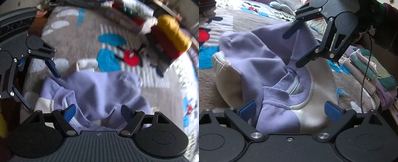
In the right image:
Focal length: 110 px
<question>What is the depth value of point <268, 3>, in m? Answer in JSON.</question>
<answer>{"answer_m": 0.949}</answer>
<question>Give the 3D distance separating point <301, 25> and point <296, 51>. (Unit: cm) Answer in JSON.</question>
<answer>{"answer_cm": 5.9}</answer>
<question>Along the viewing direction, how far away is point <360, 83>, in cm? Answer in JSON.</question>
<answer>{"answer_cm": 52.6}</answer>
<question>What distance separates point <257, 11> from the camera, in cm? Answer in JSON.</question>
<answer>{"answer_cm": 60.1}</answer>
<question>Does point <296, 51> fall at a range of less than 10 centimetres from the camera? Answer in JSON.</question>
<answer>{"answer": false}</answer>
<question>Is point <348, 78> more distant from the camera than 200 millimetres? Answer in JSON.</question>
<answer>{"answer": true}</answer>
